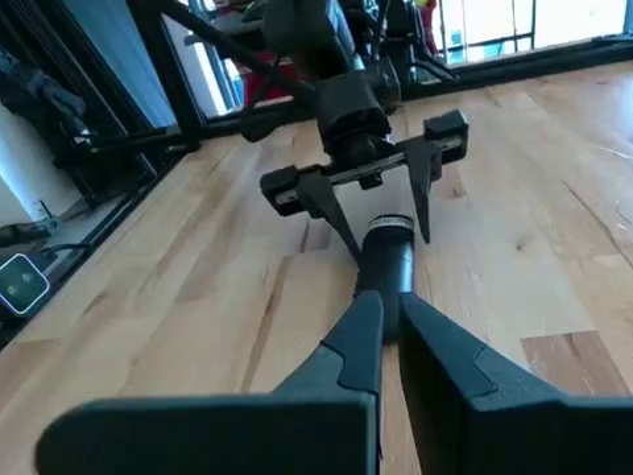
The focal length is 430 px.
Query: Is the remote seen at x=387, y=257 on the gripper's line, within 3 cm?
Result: no
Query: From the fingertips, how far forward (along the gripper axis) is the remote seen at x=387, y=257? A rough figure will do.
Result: 20 cm forward.
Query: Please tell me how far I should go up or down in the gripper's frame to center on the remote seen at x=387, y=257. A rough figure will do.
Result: 7 cm down.
